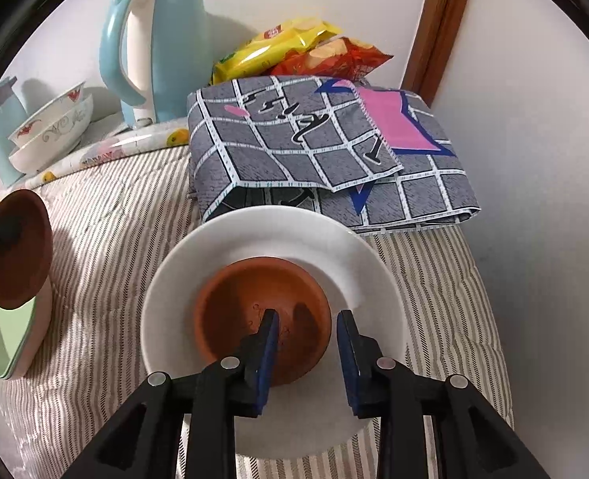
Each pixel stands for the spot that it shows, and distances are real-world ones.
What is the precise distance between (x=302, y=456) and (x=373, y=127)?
24.5cm

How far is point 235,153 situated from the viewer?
15.0cm

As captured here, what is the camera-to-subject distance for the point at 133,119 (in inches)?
9.57

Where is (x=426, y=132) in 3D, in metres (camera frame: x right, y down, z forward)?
(0.136, -0.115, 0.212)

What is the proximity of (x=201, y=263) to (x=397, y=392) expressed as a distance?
0.354ft

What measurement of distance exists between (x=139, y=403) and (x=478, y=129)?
0.459 m

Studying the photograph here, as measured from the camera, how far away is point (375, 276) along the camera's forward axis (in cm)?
11.8

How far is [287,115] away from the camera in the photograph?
21.0cm

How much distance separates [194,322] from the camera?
0.371 feet

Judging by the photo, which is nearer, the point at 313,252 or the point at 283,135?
the point at 313,252

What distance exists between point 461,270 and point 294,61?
295mm

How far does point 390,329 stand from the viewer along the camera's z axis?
103 millimetres

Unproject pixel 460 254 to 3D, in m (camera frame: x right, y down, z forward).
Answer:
(0.160, 0.012, 0.197)

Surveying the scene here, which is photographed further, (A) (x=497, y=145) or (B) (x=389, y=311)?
(A) (x=497, y=145)

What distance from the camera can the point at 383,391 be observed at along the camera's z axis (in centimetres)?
6.4

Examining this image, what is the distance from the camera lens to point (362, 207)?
201 mm

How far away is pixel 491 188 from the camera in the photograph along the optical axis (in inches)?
10.66

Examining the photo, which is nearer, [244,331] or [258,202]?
[244,331]

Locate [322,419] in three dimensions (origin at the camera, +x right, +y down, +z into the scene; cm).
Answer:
(1.1, 7.8, 8.5)

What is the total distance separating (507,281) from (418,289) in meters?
0.214

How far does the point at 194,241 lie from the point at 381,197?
0.159 meters

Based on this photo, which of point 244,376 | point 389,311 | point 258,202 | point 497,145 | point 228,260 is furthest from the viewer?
point 497,145

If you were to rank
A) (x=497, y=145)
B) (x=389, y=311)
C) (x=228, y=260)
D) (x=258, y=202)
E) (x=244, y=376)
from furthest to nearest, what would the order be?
(x=497, y=145), (x=258, y=202), (x=228, y=260), (x=389, y=311), (x=244, y=376)
